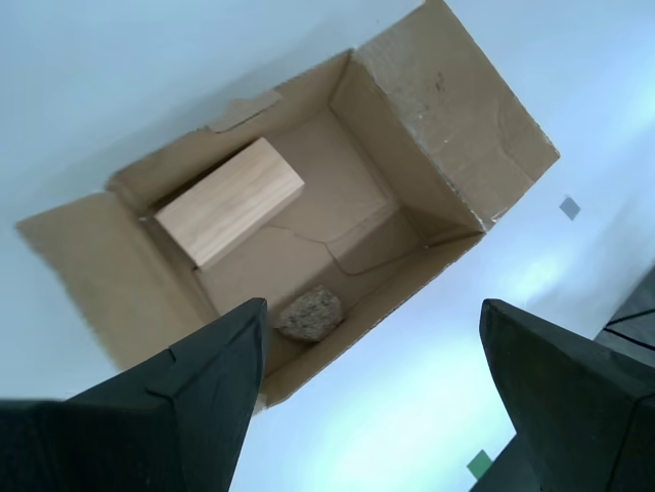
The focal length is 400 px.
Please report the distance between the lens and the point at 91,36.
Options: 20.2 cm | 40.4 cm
40.4 cm
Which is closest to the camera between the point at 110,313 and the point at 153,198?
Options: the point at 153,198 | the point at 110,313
the point at 110,313
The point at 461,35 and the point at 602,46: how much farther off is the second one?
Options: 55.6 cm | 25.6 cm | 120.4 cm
25.6 cm
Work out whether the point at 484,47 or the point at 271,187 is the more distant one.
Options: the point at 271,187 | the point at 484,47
the point at 484,47
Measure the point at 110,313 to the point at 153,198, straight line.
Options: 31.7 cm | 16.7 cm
16.7 cm
